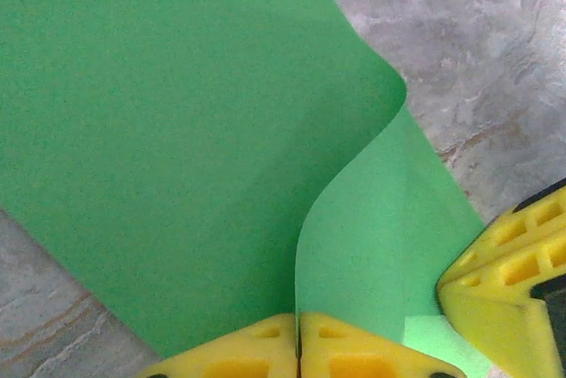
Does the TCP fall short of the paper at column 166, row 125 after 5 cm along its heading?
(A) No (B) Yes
(A)
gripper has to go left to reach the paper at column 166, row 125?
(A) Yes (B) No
(A)
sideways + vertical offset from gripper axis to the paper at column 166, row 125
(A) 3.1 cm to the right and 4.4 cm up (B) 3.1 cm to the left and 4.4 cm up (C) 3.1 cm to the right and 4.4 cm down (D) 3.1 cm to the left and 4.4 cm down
(B)
